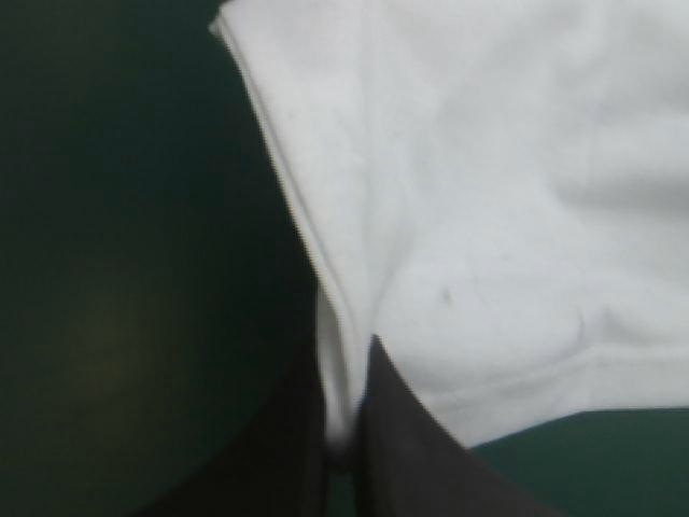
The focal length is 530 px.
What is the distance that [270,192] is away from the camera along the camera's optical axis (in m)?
0.183

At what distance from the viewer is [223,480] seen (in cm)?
6.6

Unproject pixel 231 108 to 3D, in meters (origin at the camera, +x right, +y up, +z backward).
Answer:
(-0.037, 0.043, -0.183)

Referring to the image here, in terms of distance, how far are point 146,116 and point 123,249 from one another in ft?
0.152

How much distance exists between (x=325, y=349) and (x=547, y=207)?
111mm

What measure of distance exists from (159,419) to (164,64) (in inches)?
4.78

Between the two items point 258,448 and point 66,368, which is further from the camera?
point 66,368

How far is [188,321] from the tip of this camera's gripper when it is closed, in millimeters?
83

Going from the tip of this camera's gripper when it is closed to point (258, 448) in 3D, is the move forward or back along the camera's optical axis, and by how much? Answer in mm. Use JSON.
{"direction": "back", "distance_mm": 46}

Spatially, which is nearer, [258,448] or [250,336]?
[258,448]

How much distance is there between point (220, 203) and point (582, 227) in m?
0.124

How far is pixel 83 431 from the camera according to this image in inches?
7.24

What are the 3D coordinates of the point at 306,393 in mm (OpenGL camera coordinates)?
(-6, -27, -89)

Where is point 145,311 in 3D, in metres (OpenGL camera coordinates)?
(-0.067, -0.027, -0.183)

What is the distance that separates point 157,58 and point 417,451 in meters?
0.159

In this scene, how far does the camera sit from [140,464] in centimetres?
18.4

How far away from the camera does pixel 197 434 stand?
7.23 inches

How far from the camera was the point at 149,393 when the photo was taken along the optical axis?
0.600 ft

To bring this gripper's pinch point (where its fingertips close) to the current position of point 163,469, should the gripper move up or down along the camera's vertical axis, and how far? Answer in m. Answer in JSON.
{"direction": "down", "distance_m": 0.049}

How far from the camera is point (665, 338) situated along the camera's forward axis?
177 millimetres

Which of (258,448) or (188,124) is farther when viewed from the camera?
(188,124)

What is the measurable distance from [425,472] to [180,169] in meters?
0.143

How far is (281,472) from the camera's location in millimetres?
67

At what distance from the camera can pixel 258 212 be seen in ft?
0.601

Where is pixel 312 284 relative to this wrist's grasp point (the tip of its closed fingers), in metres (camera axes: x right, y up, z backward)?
(-0.011, 0.013, -0.063)
